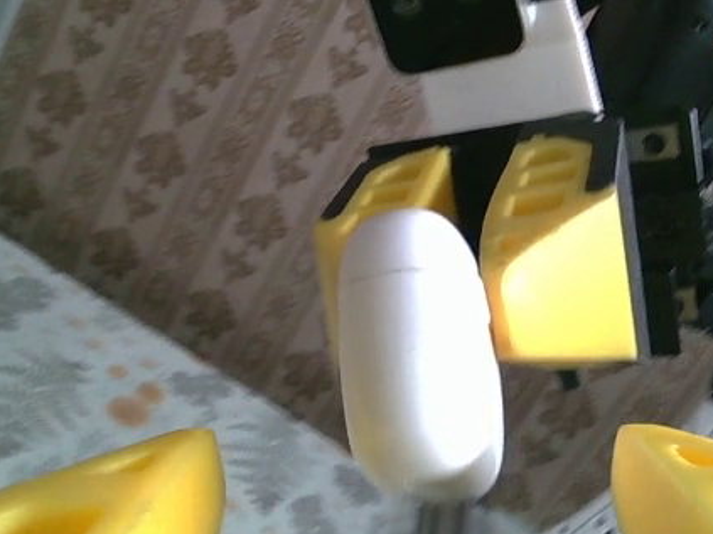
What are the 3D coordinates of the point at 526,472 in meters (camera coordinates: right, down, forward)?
(0.206, 0.247, 0.796)

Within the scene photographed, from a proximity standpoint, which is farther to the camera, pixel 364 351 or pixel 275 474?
pixel 275 474

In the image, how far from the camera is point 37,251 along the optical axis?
860 mm

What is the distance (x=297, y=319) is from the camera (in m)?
0.805

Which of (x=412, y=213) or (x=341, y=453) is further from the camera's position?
(x=341, y=453)

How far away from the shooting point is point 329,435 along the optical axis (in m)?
0.836

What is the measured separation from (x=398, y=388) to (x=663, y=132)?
0.126m

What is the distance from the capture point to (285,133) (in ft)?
2.455

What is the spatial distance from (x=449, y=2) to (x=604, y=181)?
0.075 meters

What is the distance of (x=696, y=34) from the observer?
21.3 centimetres

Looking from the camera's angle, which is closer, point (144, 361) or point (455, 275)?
point (455, 275)

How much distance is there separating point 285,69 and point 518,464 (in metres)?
0.538

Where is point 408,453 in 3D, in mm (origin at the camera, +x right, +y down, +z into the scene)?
(7, 25, 89)

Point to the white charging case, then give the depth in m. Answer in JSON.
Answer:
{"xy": [418, 351], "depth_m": 0.091}

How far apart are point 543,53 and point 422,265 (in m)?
0.108

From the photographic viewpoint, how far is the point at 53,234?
33.40 inches

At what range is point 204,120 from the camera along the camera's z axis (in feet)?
2.508

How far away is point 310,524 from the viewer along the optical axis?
25.15 inches
